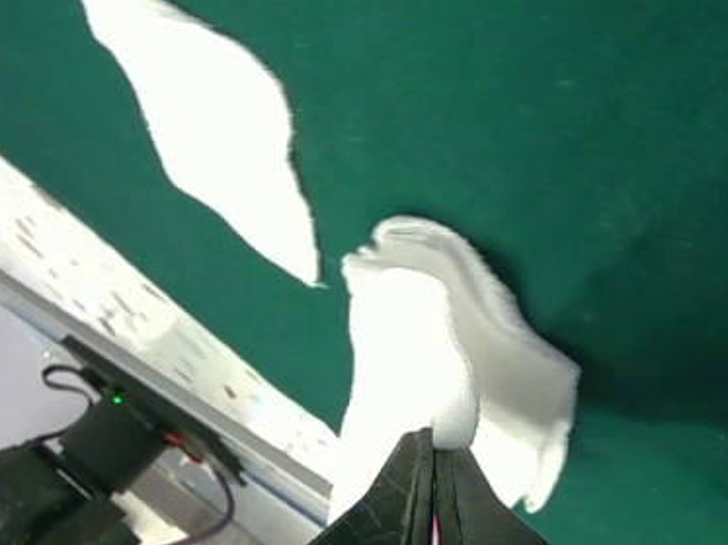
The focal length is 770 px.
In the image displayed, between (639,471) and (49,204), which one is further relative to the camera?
(49,204)

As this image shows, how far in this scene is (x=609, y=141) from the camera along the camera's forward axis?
0.10 m

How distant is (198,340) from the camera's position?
35.1 centimetres

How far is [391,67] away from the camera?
11.7 cm

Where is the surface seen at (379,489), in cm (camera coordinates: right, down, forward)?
(0.2, 3.1, 10.8)

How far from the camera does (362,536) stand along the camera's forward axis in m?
0.09

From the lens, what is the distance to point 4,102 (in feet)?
0.88

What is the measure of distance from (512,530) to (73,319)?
0.55 metres

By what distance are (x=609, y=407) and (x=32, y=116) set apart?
0.21 meters

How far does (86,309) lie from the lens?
0.50 metres

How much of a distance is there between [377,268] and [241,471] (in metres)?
0.44

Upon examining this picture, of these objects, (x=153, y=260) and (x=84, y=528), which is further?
(x=84, y=528)

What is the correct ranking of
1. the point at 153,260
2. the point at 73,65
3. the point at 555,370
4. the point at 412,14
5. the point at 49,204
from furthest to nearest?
1. the point at 49,204
2. the point at 153,260
3. the point at 73,65
4. the point at 555,370
5. the point at 412,14

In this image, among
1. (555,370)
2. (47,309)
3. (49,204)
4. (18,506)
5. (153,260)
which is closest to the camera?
(555,370)

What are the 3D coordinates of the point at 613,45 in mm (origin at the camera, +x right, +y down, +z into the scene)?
(28, -25, 86)

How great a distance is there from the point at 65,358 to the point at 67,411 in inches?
6.04

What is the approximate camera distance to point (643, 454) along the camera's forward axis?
0.14 metres

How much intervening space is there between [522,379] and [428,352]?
2.0cm

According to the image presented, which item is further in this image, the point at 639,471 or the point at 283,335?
the point at 283,335

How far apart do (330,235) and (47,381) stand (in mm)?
535

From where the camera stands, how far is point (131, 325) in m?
0.43

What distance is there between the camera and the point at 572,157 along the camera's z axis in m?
0.10

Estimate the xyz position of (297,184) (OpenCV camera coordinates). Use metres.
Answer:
(-0.013, -0.018, 0.164)
